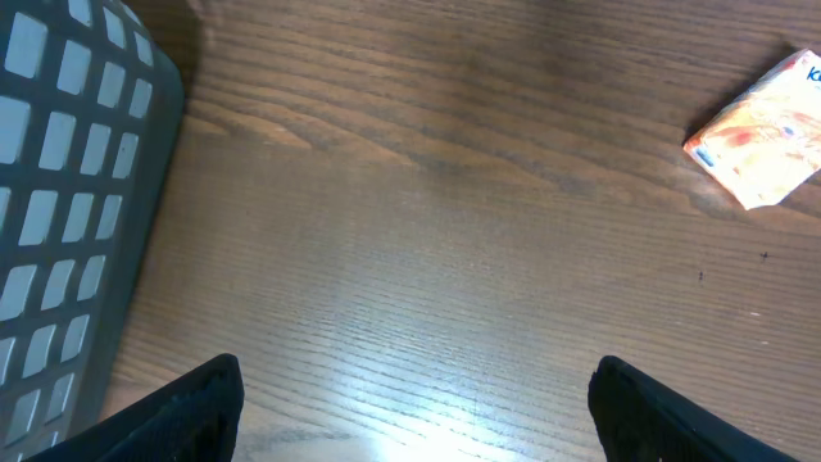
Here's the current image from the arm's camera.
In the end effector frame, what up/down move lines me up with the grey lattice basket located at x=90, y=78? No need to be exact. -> up by 5cm
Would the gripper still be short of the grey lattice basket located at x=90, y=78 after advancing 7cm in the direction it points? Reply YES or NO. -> YES
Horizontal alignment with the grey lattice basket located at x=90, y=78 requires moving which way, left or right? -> left
